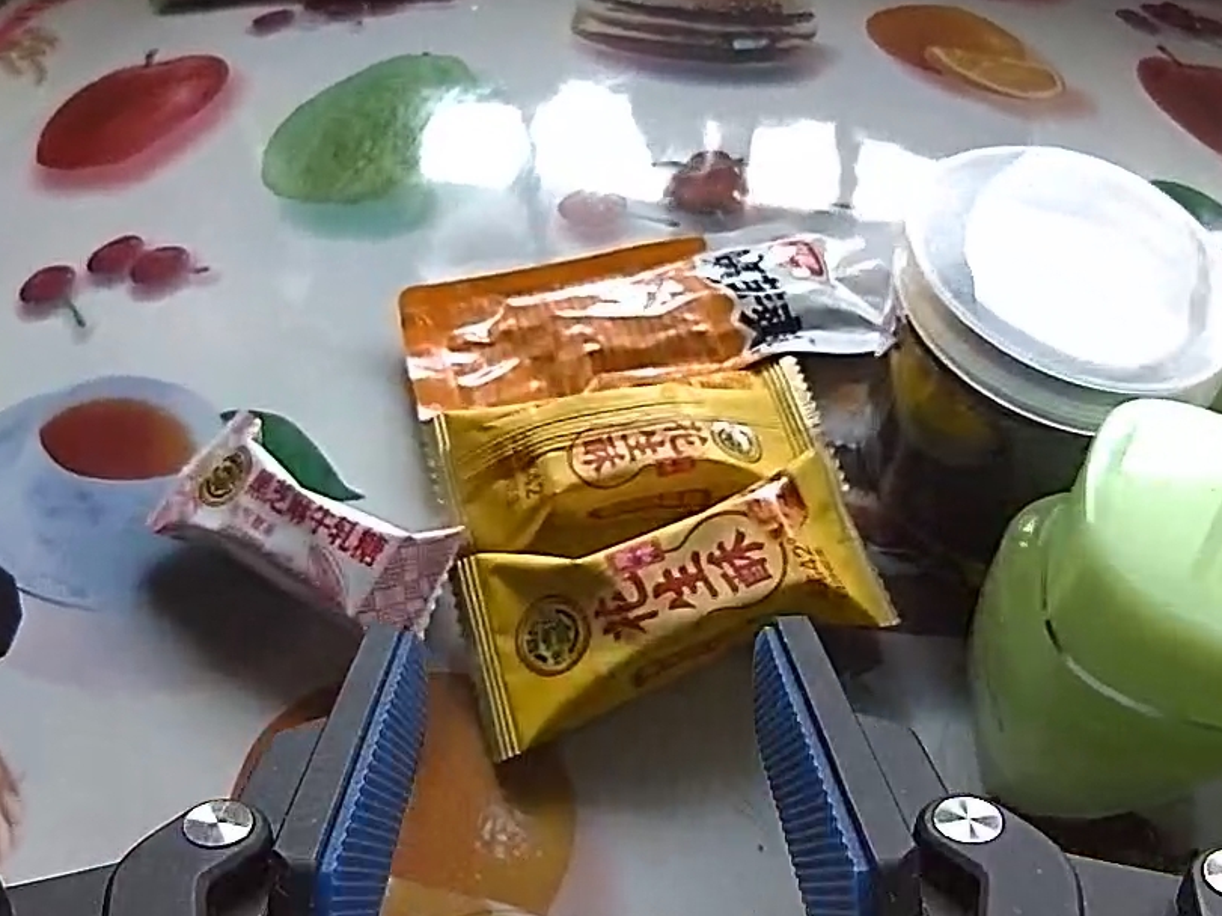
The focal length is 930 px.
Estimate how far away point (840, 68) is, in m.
0.307
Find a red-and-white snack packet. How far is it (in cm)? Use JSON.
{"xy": [354, 564], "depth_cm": 16.8}
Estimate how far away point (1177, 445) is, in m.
0.120
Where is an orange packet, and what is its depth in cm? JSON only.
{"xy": [647, 312], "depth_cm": 21.9}
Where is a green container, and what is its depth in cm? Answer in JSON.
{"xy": [1157, 604], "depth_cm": 10.2}
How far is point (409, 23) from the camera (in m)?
0.348
